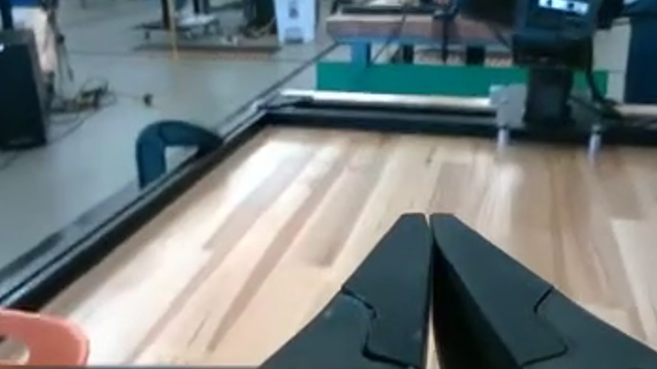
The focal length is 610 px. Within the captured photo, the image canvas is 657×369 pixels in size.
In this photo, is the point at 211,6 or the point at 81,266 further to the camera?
the point at 211,6

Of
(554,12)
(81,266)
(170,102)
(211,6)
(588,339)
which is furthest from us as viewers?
(211,6)

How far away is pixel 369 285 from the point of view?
7.7 cm

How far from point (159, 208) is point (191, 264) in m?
0.114

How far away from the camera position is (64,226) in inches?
99.76

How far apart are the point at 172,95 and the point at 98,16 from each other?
2510 mm

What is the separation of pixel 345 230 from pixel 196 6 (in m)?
5.638

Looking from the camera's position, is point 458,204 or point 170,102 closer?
point 458,204

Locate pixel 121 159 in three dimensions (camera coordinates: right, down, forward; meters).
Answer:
(-1.054, -0.136, 3.210)

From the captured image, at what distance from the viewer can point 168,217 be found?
579 millimetres

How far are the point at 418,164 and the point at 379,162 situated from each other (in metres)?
0.045

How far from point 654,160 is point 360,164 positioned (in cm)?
32.9

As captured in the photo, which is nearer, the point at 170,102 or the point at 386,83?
the point at 386,83

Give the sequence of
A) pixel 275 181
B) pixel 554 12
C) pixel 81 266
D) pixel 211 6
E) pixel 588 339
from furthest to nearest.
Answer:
pixel 211 6 → pixel 275 181 → pixel 554 12 → pixel 81 266 → pixel 588 339

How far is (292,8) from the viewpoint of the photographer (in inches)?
215.79

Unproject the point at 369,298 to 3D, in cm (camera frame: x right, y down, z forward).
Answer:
(0.5, 1.3, 7.3)

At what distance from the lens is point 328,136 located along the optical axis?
775mm

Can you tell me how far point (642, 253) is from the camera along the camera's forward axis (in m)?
0.476

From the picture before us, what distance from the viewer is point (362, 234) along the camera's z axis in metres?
0.531

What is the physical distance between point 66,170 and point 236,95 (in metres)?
1.321

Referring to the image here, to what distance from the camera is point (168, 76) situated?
4638 mm

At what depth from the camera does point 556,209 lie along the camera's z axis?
0.554 meters

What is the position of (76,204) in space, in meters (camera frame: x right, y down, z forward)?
(-1.087, 0.080, 2.742)
